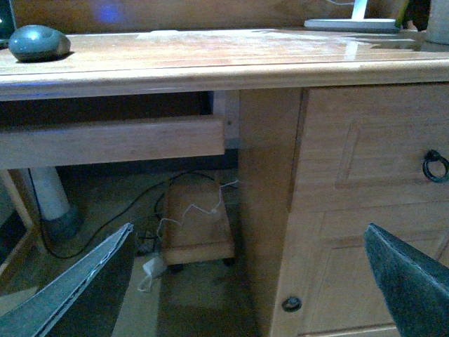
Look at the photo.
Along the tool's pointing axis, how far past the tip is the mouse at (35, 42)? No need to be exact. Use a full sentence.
To be level with the mouse at (35, 42), the gripper must still advance 31 centimeters.

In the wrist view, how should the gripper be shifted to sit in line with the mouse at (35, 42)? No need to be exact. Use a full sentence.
The lateral and vertical move bringing the gripper in line with the mouse at (35, 42) is 25 centimeters left and 4 centimeters up.

